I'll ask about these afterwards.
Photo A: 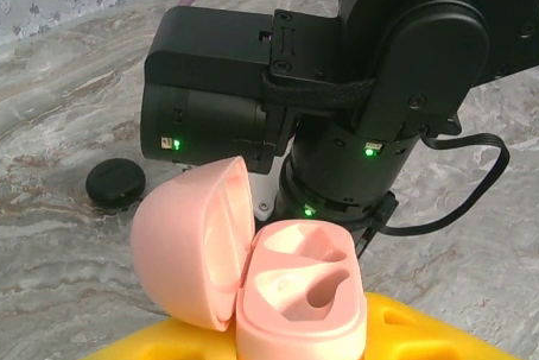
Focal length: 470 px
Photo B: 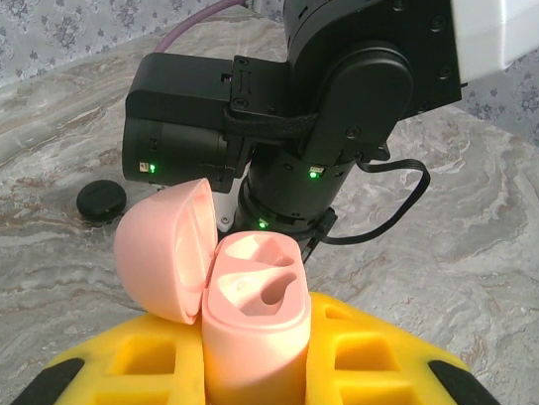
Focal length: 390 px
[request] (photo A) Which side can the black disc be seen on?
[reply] Left.
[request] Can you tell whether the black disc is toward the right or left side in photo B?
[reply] Left.
